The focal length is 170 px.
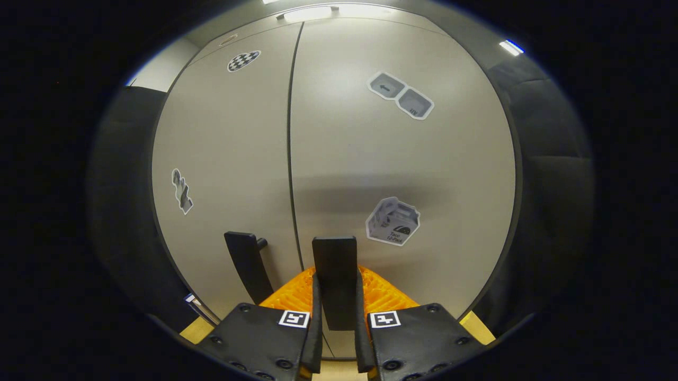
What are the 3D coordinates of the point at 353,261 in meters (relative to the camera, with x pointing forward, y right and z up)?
(0.101, 0.008, -0.048)

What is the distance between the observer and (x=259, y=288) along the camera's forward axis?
111 millimetres

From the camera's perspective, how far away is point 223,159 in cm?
13.2

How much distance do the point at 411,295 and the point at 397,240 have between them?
0.09 meters

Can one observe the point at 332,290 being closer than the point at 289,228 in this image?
Yes

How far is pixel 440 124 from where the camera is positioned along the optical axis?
0.12 m

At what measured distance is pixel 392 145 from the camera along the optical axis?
12.6cm

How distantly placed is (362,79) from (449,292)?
0.28 m

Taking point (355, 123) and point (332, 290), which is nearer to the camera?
point (332, 290)

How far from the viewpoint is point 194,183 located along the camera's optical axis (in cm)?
13.7

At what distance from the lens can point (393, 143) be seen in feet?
0.41

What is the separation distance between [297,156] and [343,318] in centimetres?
15.6

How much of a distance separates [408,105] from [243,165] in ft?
0.52

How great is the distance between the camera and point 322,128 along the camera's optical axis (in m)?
0.13

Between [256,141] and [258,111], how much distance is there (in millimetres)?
33

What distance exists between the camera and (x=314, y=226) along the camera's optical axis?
0.450 feet

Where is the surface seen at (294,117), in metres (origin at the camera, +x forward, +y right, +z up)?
(0.125, -0.038, 0.074)

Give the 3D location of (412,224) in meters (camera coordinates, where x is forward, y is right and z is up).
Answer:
(0.134, 0.063, -0.029)

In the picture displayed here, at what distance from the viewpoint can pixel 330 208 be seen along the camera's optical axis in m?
0.14

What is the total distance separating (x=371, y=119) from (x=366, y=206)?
0.08m
